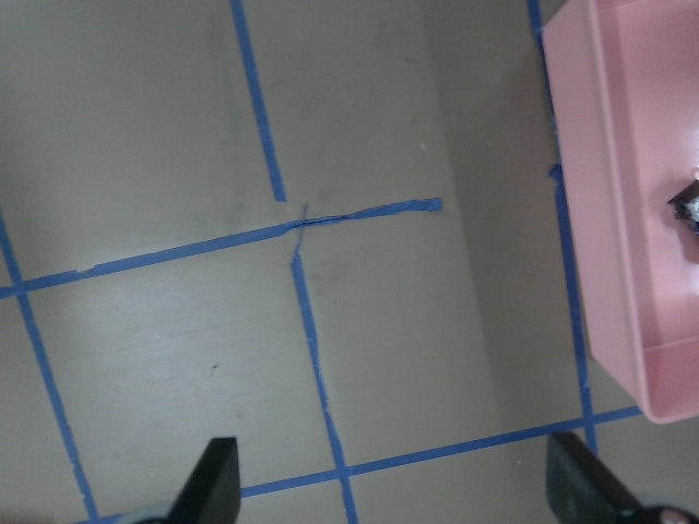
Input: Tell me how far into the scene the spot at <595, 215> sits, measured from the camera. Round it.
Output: 38 cm
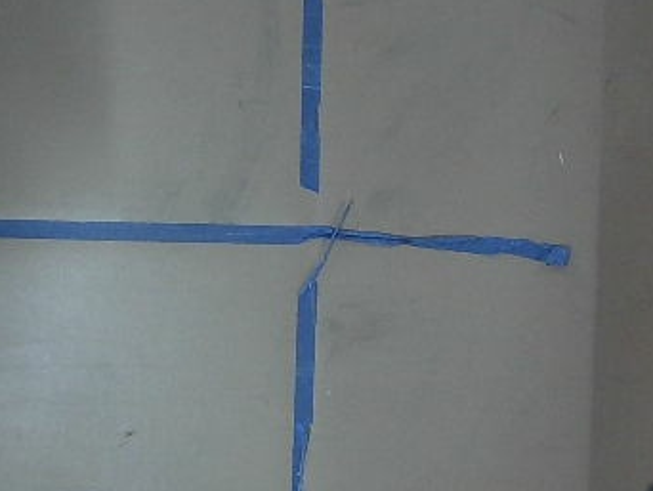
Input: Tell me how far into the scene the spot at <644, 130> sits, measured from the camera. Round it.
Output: 45 cm
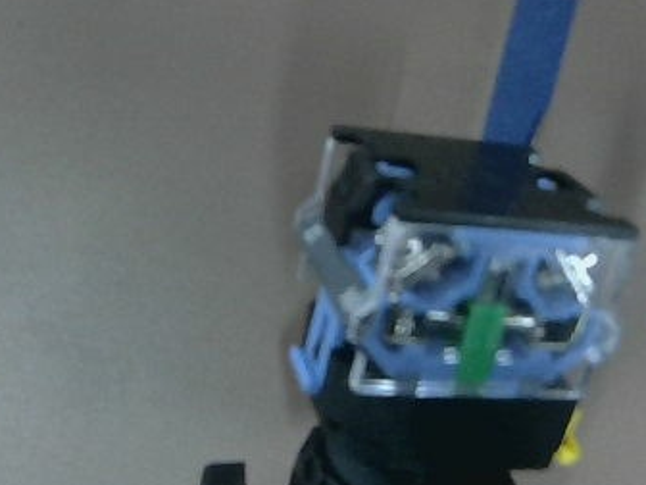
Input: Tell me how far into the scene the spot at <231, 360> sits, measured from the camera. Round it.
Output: 17 cm
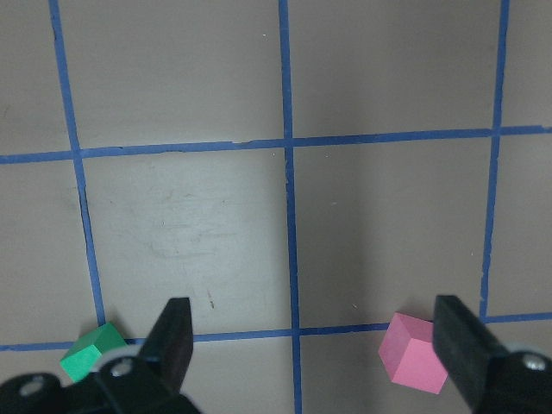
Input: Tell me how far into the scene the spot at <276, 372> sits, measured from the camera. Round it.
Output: 52 cm
